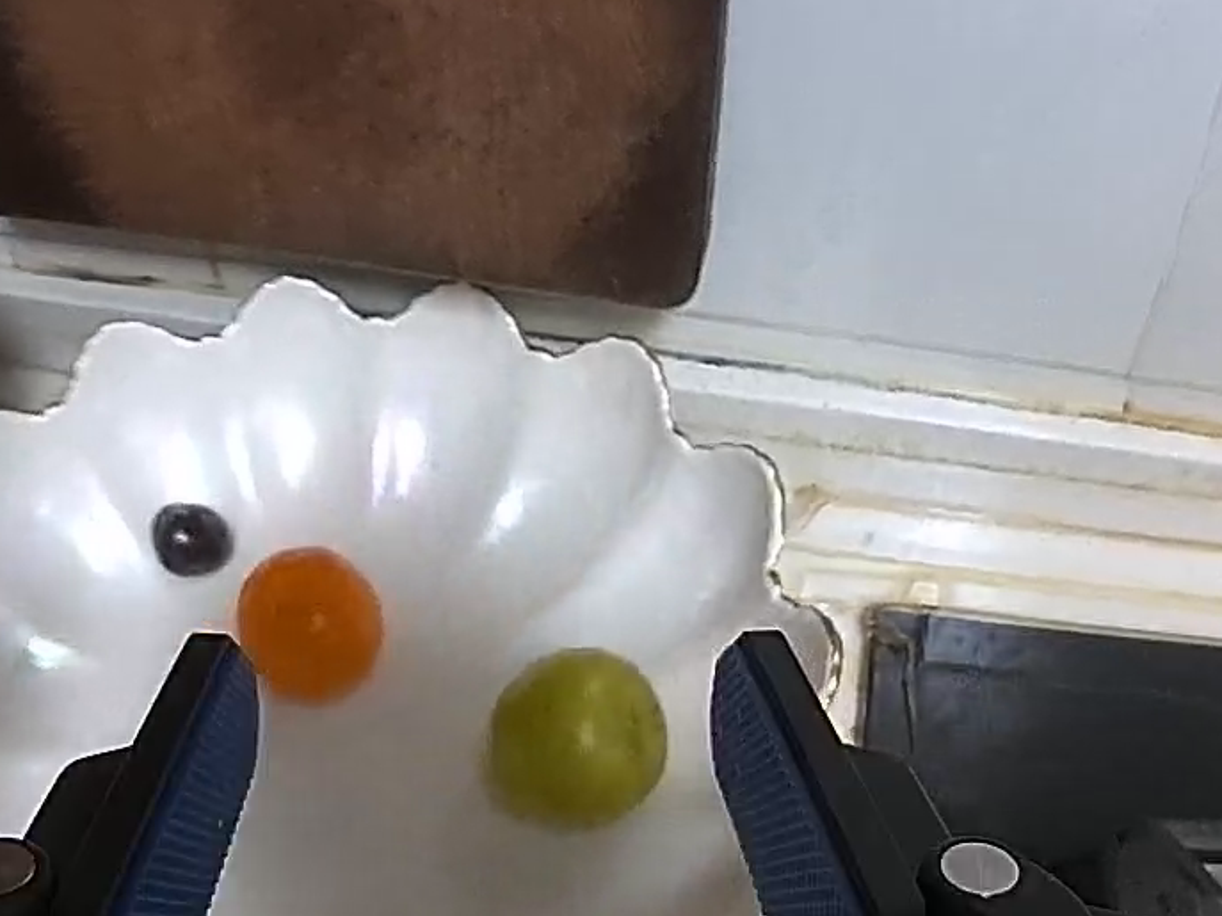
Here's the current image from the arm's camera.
The span of the green fruit at column 580, row 723 from edge to edge is 2 inches.
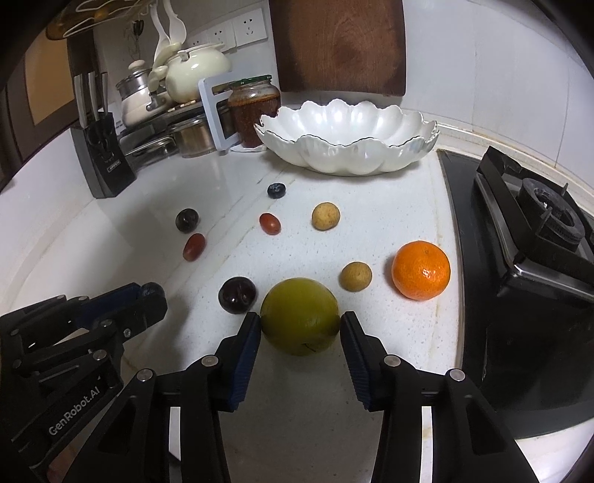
The span of the small tan fruit at column 326, row 215 from edge to edge is 1 inch.
